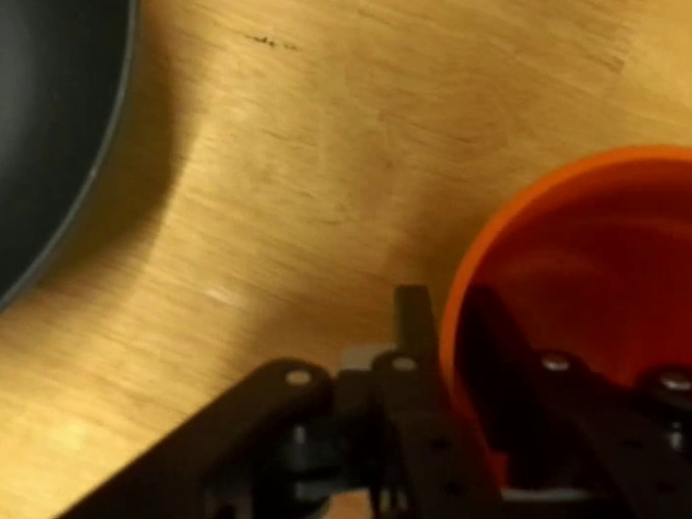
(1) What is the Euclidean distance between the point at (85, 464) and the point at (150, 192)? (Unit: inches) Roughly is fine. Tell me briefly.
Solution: Approximately 3 inches.
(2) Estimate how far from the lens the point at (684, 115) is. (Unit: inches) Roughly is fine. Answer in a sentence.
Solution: I'd estimate 9 inches.
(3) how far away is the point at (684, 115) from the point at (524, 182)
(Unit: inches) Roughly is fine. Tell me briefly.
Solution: Close to 2 inches.
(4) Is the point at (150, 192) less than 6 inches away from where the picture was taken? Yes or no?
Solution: no
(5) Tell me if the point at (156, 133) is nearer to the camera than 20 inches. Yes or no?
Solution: yes
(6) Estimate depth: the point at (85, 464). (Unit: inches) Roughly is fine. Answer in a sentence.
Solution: It's 8 inches away.
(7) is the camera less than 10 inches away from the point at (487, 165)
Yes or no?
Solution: yes
